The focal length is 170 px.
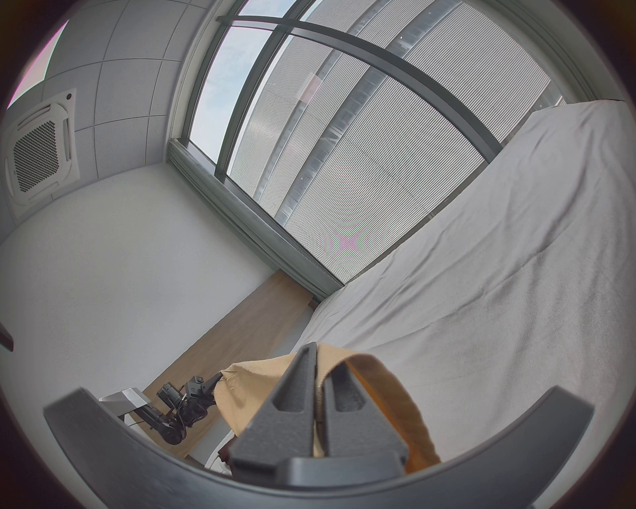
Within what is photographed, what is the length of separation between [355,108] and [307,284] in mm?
1329

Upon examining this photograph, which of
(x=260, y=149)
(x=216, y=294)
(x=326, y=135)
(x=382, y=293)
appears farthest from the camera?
(x=260, y=149)

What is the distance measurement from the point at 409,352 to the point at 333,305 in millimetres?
824

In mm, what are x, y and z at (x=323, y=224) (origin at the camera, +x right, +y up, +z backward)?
(46, 231, -1304)

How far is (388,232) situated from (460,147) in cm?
70.5

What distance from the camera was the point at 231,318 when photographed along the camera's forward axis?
1.040 meters

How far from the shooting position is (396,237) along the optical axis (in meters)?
1.095

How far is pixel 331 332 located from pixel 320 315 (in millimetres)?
398

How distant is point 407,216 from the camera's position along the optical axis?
3.308 feet

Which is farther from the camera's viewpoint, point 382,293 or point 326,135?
point 326,135

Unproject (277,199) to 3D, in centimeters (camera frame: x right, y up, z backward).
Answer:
(-34.7, 47.3, -140.0)

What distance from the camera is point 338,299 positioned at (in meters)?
1.162

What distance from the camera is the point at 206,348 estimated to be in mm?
838

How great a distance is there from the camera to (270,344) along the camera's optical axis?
105.8cm

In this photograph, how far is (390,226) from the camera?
108.3cm

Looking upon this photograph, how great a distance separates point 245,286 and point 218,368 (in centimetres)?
64.7

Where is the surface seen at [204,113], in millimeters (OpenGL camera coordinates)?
(-1247, 1558, -1333)

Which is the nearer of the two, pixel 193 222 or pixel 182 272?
pixel 182 272

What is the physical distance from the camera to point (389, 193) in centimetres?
100.3

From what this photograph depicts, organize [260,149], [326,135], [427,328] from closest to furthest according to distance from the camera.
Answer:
1. [427,328]
2. [326,135]
3. [260,149]

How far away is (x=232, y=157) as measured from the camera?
4.663 feet

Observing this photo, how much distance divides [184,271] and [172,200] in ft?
2.828

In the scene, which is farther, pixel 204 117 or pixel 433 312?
pixel 204 117
